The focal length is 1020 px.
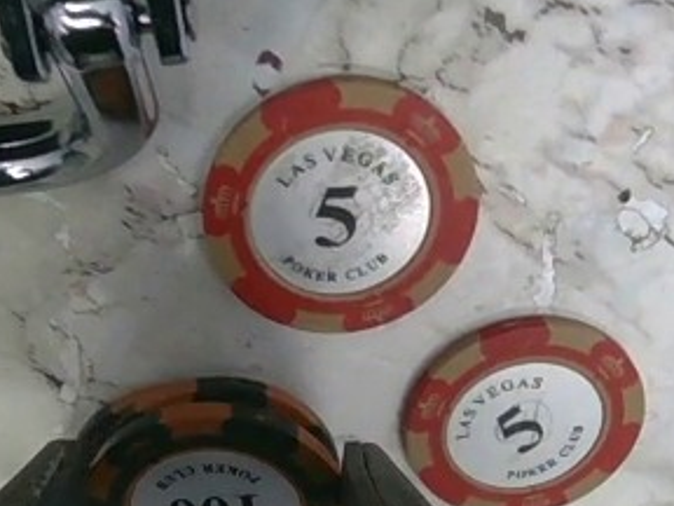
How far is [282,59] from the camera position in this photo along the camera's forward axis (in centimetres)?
13.9

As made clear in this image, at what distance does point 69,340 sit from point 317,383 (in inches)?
1.58

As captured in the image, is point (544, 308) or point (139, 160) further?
point (544, 308)

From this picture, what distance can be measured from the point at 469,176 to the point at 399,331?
0.03 metres

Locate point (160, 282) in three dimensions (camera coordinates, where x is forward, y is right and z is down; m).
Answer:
(0.153, -0.027, 0.005)

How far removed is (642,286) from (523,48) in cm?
4.5

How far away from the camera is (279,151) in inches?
5.60

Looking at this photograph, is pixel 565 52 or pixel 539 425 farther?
pixel 539 425

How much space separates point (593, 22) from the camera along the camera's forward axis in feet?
0.47

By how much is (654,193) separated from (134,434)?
8.4 cm

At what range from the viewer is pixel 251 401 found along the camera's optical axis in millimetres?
151

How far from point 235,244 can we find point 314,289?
0.01 meters

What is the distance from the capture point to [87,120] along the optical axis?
0.396ft

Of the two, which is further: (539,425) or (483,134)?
(539,425)

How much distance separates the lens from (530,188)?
0.501 feet

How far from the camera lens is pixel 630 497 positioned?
184 millimetres

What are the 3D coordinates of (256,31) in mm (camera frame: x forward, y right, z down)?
(137, -11, -29)

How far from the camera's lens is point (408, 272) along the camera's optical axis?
6.05 inches

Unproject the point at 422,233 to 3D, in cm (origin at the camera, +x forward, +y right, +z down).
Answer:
(15.1, 1.2, -0.3)

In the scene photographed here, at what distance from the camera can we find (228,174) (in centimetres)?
14.3
